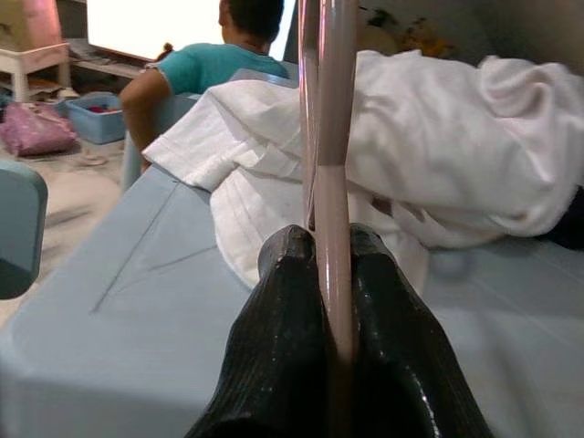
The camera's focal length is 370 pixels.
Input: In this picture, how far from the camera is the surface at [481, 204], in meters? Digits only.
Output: 0.226
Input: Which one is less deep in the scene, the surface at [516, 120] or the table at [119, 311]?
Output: table at [119, 311]
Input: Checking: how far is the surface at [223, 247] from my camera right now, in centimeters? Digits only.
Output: 19.7
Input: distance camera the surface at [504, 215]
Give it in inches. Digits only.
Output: 9.3
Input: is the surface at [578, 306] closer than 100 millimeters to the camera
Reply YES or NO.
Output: NO
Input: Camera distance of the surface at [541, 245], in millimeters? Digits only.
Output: 317
